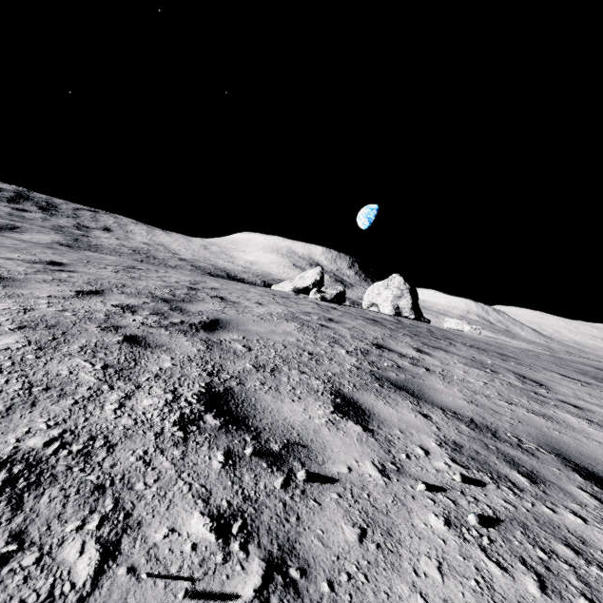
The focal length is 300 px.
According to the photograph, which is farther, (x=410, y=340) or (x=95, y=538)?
(x=410, y=340)

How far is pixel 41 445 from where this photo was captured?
1.31 meters

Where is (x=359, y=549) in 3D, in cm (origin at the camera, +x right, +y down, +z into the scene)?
(22, 96, 117)

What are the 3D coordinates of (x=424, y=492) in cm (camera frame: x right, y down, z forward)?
(65, 101, 160)

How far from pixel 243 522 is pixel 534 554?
1302mm

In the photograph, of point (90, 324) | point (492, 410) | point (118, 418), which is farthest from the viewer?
point (492, 410)

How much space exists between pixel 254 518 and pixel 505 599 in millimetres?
957

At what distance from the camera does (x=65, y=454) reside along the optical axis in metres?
1.29

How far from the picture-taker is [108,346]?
8.17ft

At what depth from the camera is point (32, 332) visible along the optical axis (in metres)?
2.44

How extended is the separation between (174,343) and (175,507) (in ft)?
6.47

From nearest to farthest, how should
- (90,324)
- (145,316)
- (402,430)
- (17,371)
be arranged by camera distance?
(17,371) < (402,430) < (90,324) < (145,316)

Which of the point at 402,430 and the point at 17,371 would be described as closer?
the point at 17,371

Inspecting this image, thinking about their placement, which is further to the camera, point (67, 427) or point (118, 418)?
point (118, 418)

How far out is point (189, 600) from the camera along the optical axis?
0.87 meters

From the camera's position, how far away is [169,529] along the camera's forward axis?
1.07 meters

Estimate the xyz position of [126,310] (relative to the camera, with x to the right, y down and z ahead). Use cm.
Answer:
(-223, 12, 386)

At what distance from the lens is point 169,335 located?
10.5ft

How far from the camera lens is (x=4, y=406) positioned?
149 centimetres

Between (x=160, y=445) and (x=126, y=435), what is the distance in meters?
0.18

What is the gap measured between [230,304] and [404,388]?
4307 mm

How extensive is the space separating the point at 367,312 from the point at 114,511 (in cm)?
1829

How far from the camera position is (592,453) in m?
2.80
